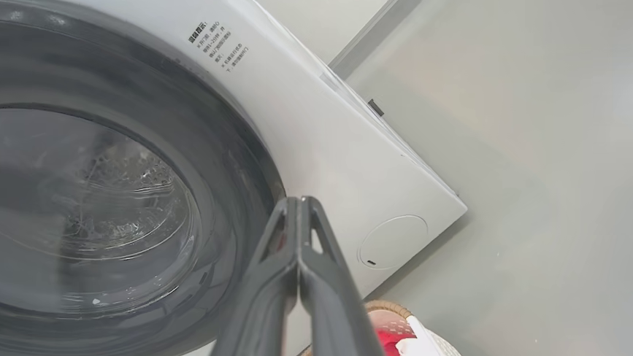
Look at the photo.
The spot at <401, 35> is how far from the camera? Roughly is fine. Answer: around 1.05 metres
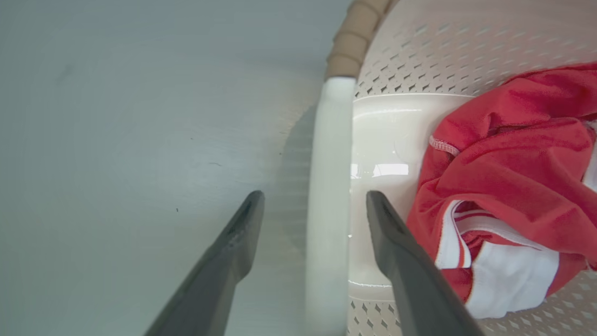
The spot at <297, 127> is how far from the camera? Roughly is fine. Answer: around 0.22 metres
